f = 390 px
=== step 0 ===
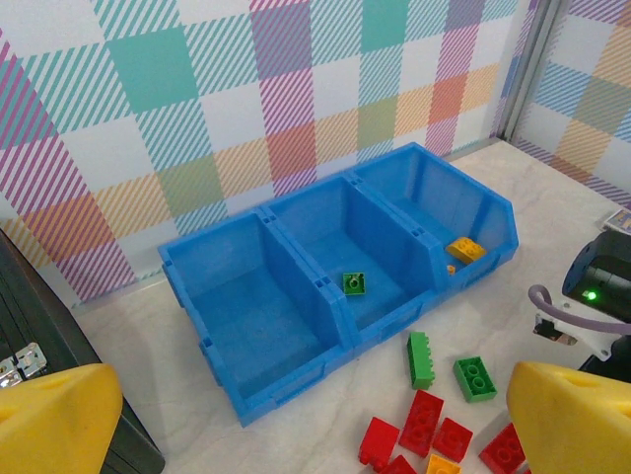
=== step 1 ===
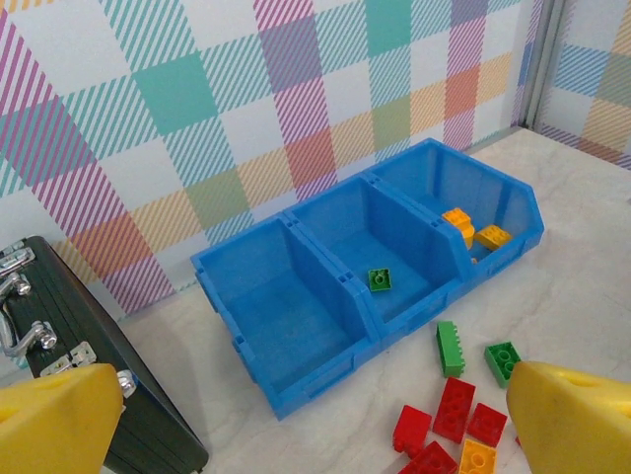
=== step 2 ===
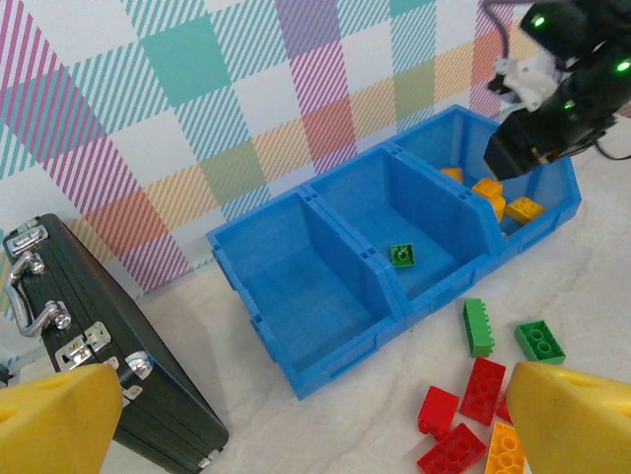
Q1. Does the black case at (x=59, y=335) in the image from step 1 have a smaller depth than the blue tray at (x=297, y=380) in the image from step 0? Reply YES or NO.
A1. YES

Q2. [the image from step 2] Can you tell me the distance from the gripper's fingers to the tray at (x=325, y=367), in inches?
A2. approximately 14.1 inches

